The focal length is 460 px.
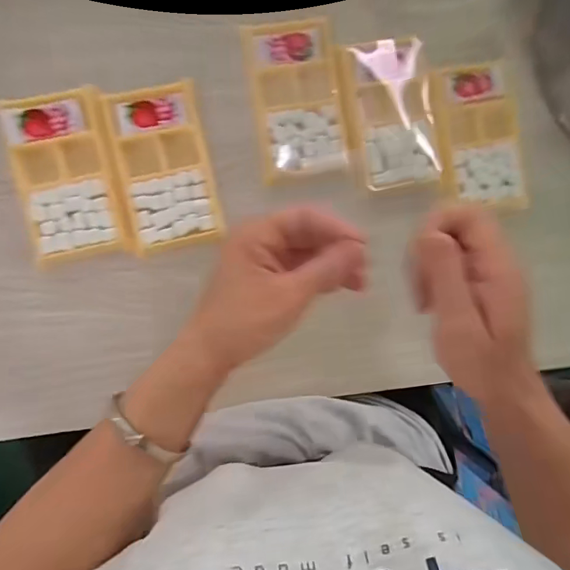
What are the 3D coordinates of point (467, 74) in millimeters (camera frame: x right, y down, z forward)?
(165, -190, 413)

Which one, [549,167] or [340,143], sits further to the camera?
[549,167]

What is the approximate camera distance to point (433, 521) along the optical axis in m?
0.206

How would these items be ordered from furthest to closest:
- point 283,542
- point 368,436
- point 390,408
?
point 390,408, point 368,436, point 283,542

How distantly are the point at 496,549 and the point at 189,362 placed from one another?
174mm

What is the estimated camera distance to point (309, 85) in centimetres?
39.8

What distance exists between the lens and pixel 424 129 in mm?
411

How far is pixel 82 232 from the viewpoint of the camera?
1.228 ft

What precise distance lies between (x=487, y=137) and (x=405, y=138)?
0.249ft

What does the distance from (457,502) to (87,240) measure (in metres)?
0.324

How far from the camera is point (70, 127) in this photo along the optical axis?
375 mm

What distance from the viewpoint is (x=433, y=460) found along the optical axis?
0.425m

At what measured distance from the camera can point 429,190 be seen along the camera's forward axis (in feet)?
1.349

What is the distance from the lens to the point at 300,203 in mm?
401

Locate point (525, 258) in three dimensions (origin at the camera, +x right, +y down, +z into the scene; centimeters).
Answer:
(25.3, -2.8, 48.2)

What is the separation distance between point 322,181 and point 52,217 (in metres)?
0.226

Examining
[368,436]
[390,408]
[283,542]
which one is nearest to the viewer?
[283,542]

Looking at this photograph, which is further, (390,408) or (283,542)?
(390,408)

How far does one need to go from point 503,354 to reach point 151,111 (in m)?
0.324

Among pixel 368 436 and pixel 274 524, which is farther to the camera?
pixel 368 436

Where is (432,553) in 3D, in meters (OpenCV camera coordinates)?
(0.062, 0.113, 0.192)

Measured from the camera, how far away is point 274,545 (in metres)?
0.200

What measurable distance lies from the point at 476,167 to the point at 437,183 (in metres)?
0.040
